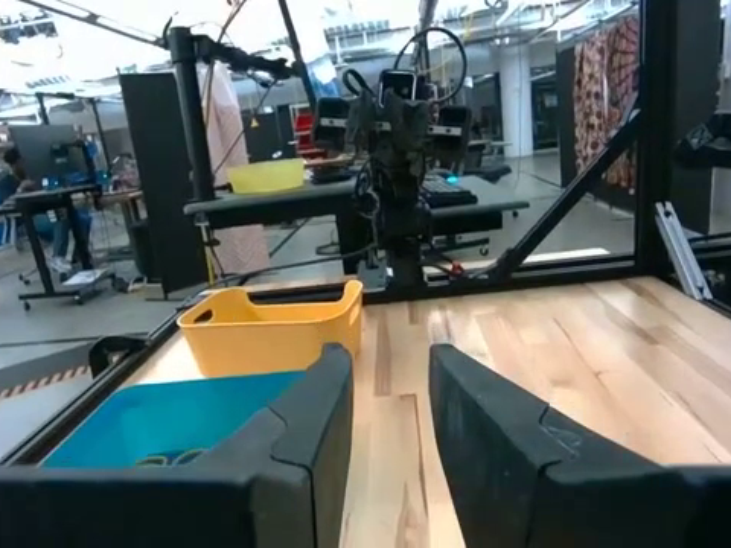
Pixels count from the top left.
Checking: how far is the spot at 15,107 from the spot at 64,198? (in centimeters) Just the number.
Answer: 137
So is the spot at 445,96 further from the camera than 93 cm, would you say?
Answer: no
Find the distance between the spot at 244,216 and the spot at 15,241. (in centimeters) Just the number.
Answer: 559
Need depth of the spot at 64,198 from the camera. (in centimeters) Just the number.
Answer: 419
